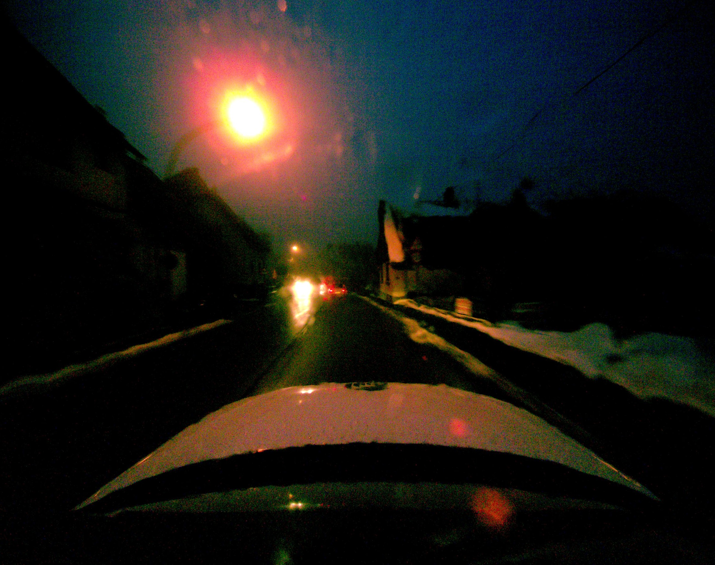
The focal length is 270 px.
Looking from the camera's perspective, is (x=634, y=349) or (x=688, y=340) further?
(x=688, y=340)

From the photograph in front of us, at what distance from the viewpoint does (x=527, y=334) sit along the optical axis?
21.3 ft

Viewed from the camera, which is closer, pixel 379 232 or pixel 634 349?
pixel 634 349

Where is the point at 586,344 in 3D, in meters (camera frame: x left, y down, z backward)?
(-5.12, 1.44, -6.10)

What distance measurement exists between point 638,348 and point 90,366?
1163 centimetres

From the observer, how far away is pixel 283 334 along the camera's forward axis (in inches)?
309

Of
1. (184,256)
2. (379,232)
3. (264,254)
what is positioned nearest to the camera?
(184,256)

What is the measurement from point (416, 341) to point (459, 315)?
2780mm

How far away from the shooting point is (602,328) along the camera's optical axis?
7247mm

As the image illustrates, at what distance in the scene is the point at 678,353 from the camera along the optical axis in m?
5.51

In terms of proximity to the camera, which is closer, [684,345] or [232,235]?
[684,345]

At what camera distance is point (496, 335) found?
6.60 meters

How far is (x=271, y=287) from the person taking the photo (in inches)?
923

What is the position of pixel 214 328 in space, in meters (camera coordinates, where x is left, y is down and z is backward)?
(5.38, 1.73, -9.73)

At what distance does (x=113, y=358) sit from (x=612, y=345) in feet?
36.8

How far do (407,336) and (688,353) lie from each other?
19.1 feet

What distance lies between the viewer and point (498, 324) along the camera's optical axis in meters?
7.14

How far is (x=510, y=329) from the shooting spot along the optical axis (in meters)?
6.89

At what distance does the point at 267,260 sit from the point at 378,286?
10410 millimetres

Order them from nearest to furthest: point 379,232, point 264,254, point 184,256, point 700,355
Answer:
point 700,355, point 184,256, point 379,232, point 264,254

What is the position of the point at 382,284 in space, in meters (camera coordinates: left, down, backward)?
(-1.64, 0.25, -22.35)

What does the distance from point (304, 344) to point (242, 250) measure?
733 inches

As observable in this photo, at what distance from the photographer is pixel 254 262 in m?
23.0
